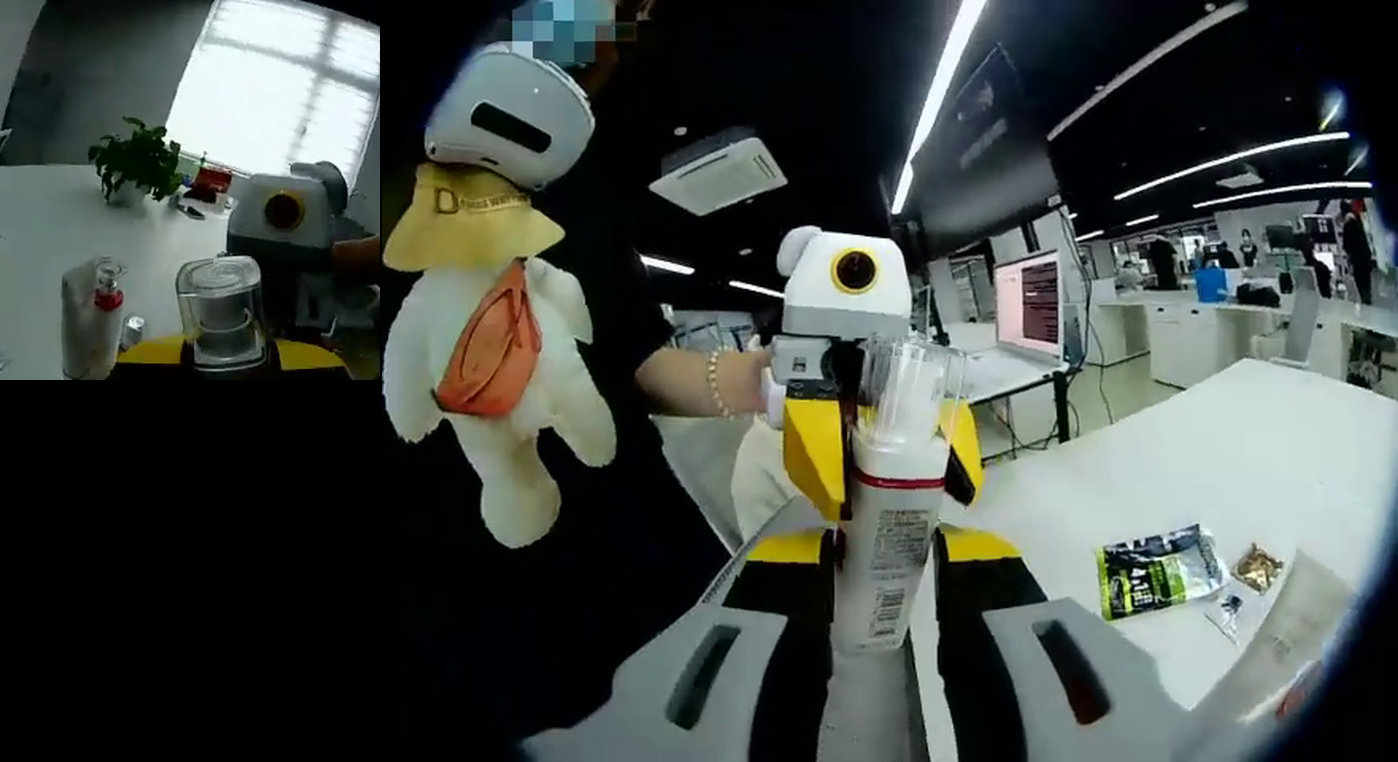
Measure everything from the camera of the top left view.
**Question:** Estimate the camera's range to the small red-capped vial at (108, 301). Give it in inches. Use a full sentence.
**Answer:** The small red-capped vial at (108, 301) lies at roughly 12.5 in from the camera.

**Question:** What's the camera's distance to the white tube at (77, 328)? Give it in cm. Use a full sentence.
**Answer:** The white tube at (77, 328) has a depth from the camera of 26.8 cm.

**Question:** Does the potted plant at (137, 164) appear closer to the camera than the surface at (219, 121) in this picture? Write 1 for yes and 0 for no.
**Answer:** 1

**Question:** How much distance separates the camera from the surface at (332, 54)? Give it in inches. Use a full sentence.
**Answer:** The estimated depth of the surface at (332, 54) from the camera is 88.2 in.

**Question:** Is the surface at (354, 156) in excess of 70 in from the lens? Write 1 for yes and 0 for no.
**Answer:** 1

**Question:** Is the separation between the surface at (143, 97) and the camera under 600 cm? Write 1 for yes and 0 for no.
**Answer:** 1

